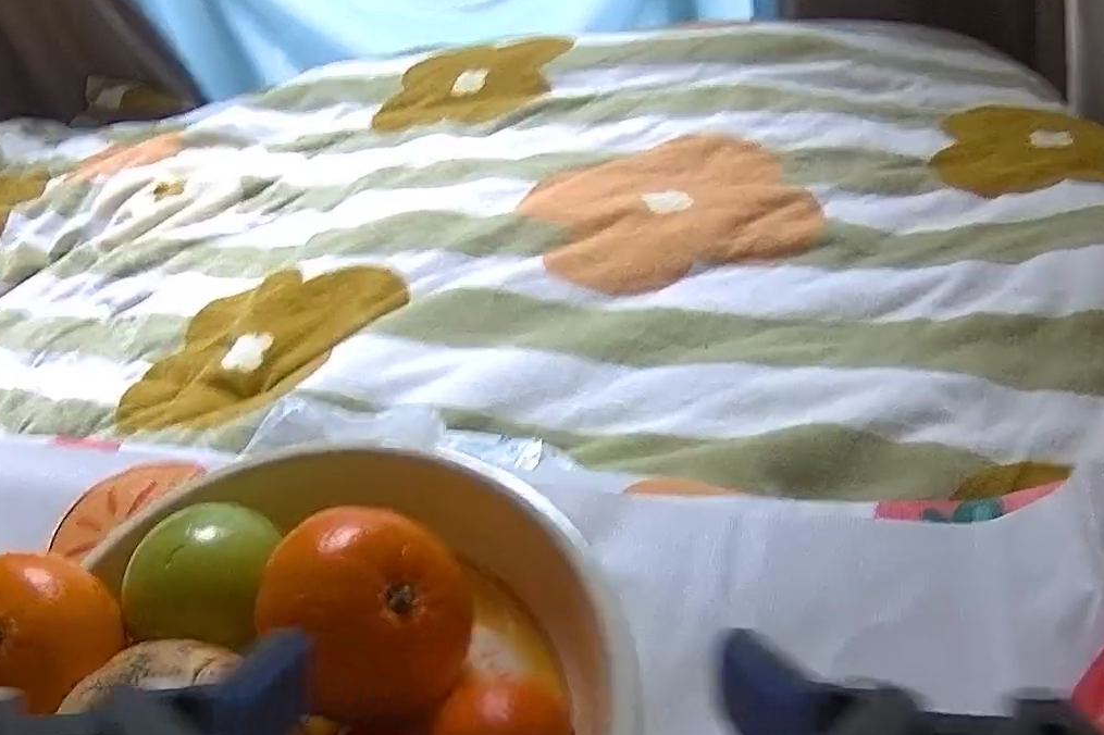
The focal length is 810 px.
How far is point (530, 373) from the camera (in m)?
0.60
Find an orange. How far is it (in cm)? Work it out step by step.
Position in the image: (379, 598)
Edges: (261, 582), (467, 650)
Span in pixels = √((467 - 261)² + (650 - 582)²) = 217 px
Physical span ≈ 5.6 cm
Depth = focal length × physical span / span in pixels = 810 × 5.6 / 217 = 20.9 cm
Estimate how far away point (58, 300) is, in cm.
96.1
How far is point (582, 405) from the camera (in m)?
0.57
